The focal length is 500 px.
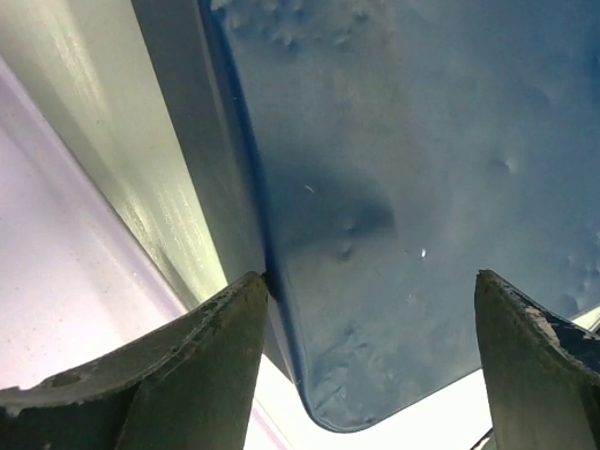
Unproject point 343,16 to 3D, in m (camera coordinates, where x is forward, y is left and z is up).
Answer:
(0.120, -0.011, 0.051)

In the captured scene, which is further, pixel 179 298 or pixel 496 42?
pixel 179 298

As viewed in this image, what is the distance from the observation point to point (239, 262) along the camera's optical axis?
0.173 meters

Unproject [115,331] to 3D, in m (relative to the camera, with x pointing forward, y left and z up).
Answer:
(0.190, 0.064, -0.038)

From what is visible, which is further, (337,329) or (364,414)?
(364,414)

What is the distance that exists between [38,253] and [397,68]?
0.123 metres

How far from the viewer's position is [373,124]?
0.135 metres

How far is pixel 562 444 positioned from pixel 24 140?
0.156 m

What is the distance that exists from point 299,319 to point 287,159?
2.02 inches

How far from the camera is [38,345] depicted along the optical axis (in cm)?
17.8

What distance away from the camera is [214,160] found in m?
0.149

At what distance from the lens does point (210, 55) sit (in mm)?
118

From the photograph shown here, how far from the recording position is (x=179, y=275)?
19.8 cm

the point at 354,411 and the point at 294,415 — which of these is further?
the point at 294,415

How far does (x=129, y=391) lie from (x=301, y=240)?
78 millimetres

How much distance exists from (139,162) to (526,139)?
13.0cm

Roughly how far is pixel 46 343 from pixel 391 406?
0.121 metres

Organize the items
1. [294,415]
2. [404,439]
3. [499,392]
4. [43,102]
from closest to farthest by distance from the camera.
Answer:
[499,392], [43,102], [294,415], [404,439]

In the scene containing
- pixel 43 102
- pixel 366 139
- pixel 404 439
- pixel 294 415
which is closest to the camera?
pixel 366 139

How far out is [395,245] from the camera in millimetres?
155

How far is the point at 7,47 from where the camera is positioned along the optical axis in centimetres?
14.7

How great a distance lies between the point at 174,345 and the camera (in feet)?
0.302

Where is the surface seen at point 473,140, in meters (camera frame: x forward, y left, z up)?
(0.149, -0.054, 0.026)
